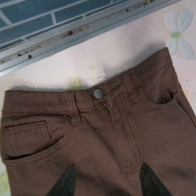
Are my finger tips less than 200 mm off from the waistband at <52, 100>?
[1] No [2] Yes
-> 2
